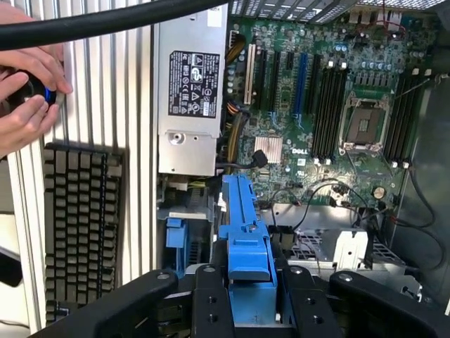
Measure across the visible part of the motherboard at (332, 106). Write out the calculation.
Actual span ≈ 30.7 cm
Edges: (233, 102), (418, 111)
Span in the image = sqrt((418 - 233)^2 + (111 - 102)^2) = 185 px
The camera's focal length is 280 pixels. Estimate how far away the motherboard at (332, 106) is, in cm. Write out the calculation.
Depth = focal length * actual span / span in the image = 280 * 30.7 / 185 = 46.5 cm
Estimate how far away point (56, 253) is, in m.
0.48
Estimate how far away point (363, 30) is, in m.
0.42
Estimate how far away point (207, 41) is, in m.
0.28
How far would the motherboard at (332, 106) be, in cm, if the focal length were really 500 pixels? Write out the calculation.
Depth = focal length * actual span / span in the image = 500 * 30.7 / 185 = 83.0 cm
